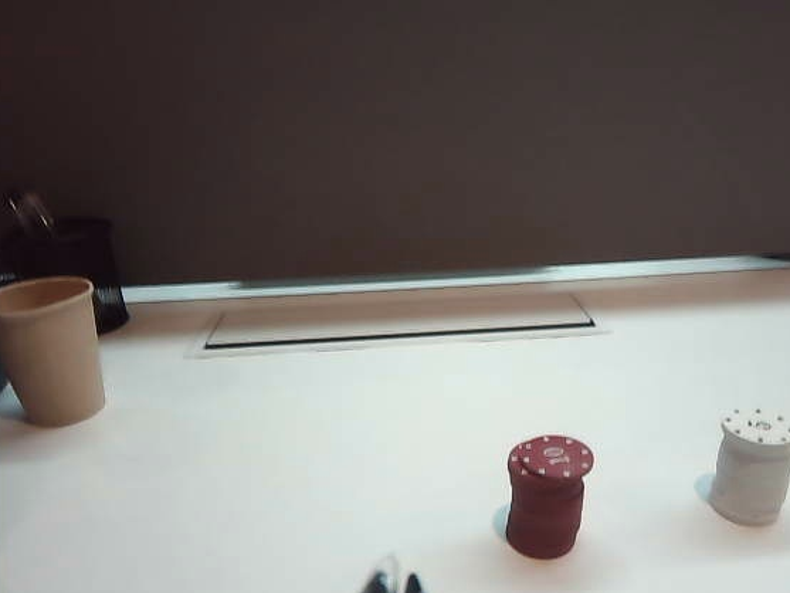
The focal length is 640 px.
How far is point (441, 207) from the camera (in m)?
0.689
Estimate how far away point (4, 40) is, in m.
0.579
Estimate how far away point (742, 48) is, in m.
0.650
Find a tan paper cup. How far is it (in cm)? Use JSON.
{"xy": [47, 351], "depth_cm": 45.4}
